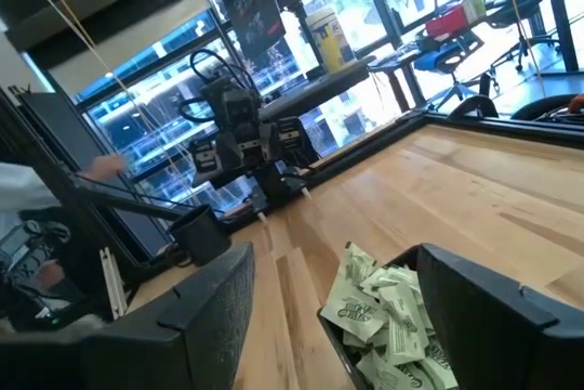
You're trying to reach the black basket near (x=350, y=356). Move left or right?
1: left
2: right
2: right
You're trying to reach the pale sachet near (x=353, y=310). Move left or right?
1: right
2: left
1: right
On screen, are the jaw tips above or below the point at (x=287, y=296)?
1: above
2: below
1: above
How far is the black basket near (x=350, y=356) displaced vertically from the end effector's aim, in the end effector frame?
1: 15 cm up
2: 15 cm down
2: 15 cm down
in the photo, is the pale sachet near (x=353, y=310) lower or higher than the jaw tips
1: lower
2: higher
1: lower
